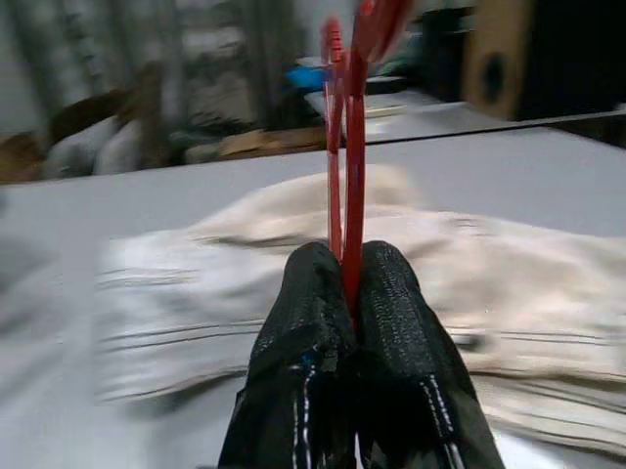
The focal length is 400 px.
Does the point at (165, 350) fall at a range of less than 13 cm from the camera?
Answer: no
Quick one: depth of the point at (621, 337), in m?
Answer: 0.238 m
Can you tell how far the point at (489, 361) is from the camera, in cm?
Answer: 23.9 cm
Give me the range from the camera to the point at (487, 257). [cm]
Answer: 30.4 cm
